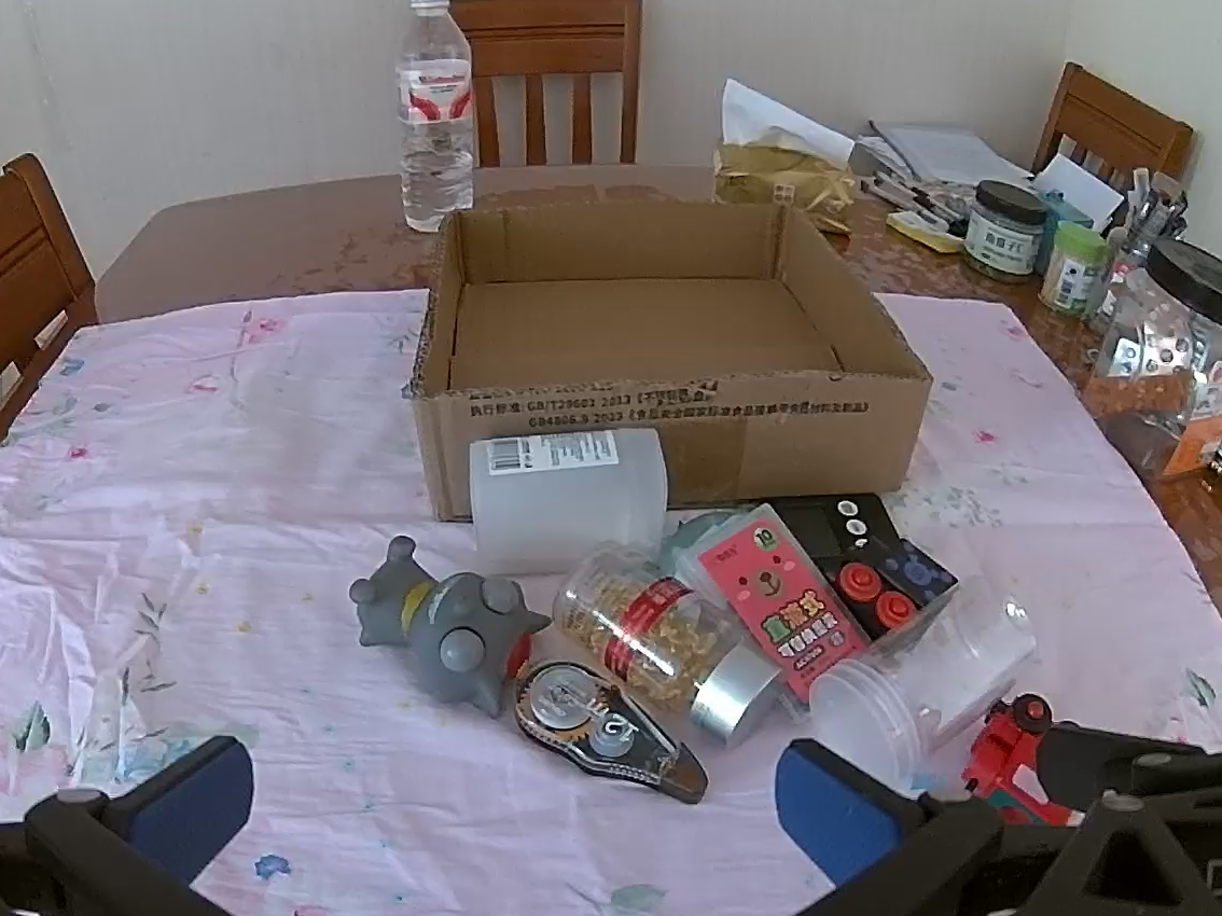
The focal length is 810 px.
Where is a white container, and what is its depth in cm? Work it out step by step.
Location: (545, 495)
Endpoints: (472, 509), (666, 494)
Apparent size = √((666 - 472)² + (509 - 494)²) = 195 px
Actual size ≈ 8.3 cm
Distance = focal length · actual size / apparent size = 810 · 8.3 / 195 = 34.5 cm
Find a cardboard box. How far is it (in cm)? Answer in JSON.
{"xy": [713, 324], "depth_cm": 51.2}
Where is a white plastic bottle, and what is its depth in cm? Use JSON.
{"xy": [438, 52], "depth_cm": 55.6}
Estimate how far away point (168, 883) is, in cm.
7.3
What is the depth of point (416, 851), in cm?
28.2
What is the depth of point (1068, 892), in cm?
6.4
